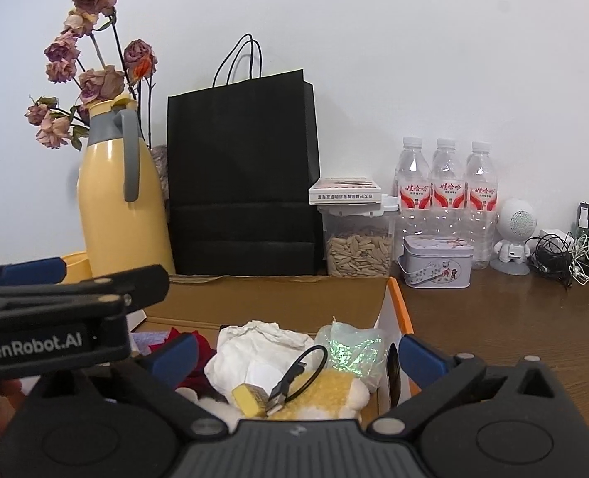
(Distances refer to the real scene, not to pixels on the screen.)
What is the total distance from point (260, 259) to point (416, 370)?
0.41 meters

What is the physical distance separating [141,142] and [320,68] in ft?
1.12

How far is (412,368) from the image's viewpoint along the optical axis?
0.11 m

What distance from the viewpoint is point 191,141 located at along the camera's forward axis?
488 millimetres

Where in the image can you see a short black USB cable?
[299,374]

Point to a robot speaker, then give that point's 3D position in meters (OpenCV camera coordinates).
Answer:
(515,233), at (0.393, -0.017, 0.450)

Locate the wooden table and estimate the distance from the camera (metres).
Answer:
[527, 329], 0.290 metres

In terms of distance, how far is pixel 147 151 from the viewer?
1.379ft

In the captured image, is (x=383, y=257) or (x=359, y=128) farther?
(x=359, y=128)

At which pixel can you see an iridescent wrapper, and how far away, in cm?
[353, 349], 21.5 cm

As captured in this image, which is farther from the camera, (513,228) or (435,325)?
(513,228)

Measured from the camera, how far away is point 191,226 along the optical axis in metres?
0.52

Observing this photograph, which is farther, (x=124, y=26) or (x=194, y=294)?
(x=124, y=26)

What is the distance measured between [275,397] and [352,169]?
0.46 m

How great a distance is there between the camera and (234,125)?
1.528 ft

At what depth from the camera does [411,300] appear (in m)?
0.40

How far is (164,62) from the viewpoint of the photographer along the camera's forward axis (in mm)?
564

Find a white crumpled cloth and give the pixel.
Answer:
[266, 349]

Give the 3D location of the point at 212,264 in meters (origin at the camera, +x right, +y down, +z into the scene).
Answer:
(-0.144, 0.043, 0.523)

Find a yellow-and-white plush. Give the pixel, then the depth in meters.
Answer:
[324, 395], 0.167 meters

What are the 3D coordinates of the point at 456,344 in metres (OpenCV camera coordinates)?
(0.178, 0.113, 0.290)

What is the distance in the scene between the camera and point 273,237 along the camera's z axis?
486 mm

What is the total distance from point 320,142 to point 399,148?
144 millimetres
